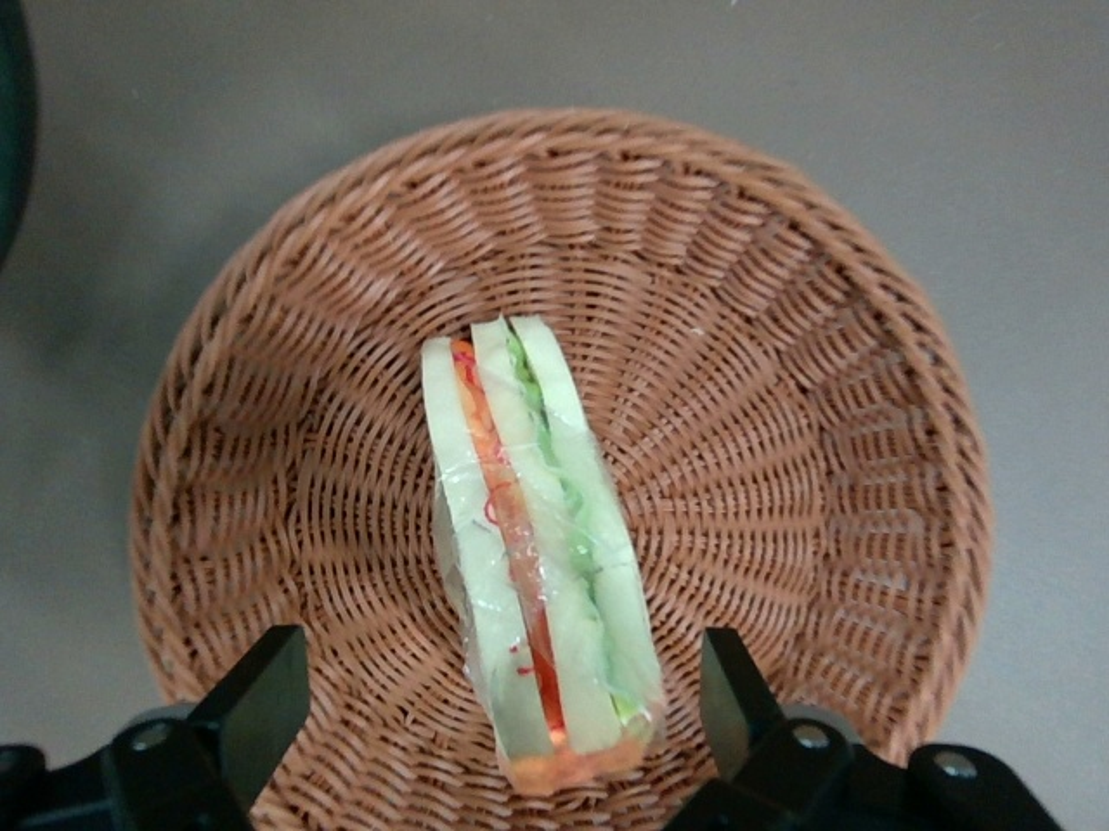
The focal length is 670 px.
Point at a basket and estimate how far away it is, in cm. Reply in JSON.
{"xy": [768, 376], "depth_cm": 26.9}
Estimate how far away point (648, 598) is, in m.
0.271
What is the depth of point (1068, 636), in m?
0.297
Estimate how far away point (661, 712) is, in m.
0.167
